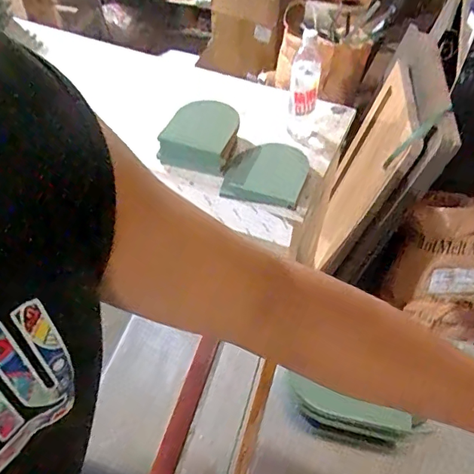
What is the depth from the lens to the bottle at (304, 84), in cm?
100.6
